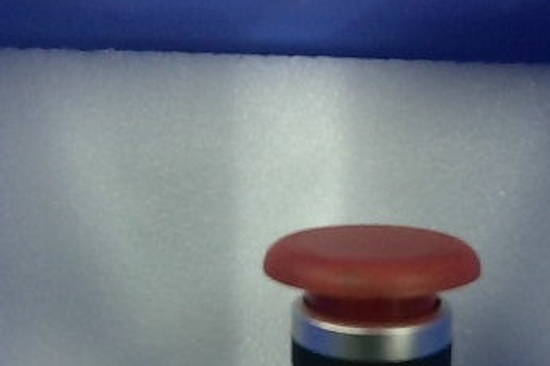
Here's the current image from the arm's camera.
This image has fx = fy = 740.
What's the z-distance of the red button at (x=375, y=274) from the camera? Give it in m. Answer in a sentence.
Seen from the camera, the red button at (x=375, y=274) lies at a depth of 0.136 m.

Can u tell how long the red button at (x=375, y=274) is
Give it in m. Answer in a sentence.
At its longest, the red button at (x=375, y=274) measures roughly 0.042 m.

